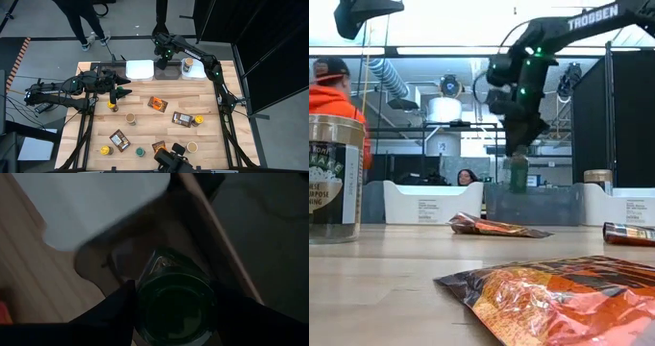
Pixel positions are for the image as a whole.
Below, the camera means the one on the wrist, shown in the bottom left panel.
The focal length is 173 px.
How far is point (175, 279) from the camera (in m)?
0.086
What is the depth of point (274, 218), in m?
1.161
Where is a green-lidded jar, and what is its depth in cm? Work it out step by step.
Position in the image: (176, 300)
Endpoints: (137, 299), (216, 299)
Apparent size = 216 − 137 = 79 px
Actual size ≈ 4.1 cm
Depth = focal length × actual size / apparent size = 173 × 4.1 / 79 = 9.0 cm
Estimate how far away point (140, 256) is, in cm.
24.8
